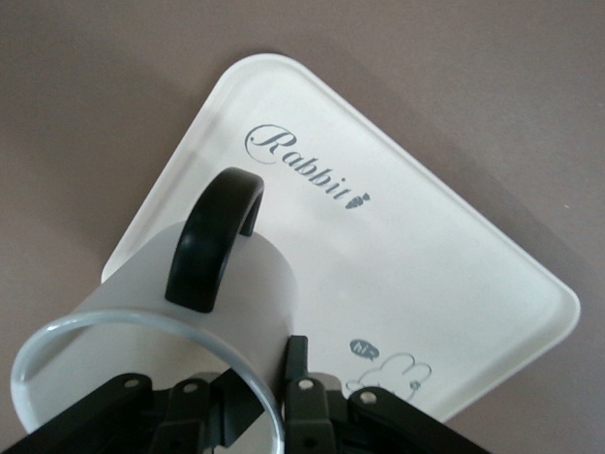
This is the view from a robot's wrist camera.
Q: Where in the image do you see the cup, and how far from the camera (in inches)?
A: column 176, row 350, 7.5 inches
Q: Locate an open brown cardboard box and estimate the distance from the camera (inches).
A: There isn't an open brown cardboard box in this view.
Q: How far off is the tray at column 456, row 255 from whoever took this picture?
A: Around 10.4 inches.
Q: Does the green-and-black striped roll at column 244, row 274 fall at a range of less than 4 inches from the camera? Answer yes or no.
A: I can't see the green-and-black striped roll here.
